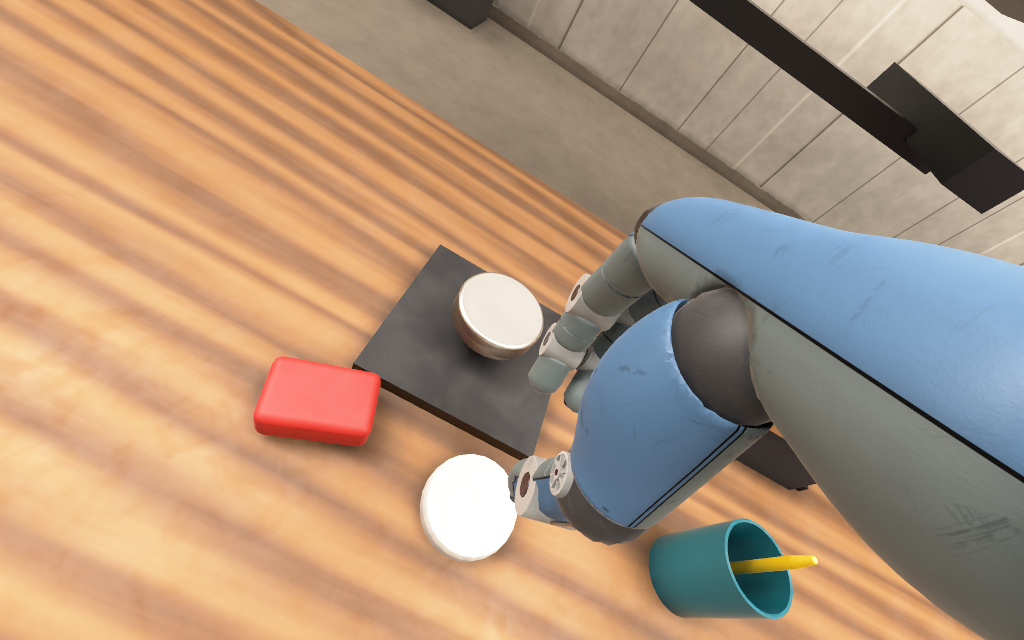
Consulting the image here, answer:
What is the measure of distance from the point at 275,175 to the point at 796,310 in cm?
56.2

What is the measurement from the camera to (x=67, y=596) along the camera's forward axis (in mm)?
254

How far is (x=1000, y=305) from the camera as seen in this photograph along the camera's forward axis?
63mm

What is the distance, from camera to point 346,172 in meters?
0.548

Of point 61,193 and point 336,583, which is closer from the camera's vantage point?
point 336,583

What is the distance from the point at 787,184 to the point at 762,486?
12.700 feet

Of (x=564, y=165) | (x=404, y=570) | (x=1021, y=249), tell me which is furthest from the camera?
(x=1021, y=249)

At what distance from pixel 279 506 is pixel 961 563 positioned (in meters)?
0.378

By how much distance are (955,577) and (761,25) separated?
2160mm

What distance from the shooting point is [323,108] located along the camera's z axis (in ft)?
1.958

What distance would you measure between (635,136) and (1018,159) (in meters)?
2.709

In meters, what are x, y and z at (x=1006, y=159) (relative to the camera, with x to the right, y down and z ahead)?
(1.638, -0.531, 1.362)

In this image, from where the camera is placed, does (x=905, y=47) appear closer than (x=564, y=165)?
No

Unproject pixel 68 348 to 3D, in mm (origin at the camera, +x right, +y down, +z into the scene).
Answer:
(-346, 22, 321)

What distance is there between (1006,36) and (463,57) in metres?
3.470

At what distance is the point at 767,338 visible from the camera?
9.2 centimetres

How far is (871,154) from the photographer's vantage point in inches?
126.58

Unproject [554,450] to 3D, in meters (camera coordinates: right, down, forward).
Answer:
(0.047, 0.144, 0.454)

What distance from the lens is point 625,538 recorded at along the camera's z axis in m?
0.144

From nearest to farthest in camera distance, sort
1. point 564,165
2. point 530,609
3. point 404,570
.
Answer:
point 404,570, point 530,609, point 564,165

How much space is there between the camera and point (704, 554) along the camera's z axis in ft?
1.222

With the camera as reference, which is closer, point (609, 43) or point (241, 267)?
point (241, 267)

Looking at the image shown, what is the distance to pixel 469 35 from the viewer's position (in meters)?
2.988
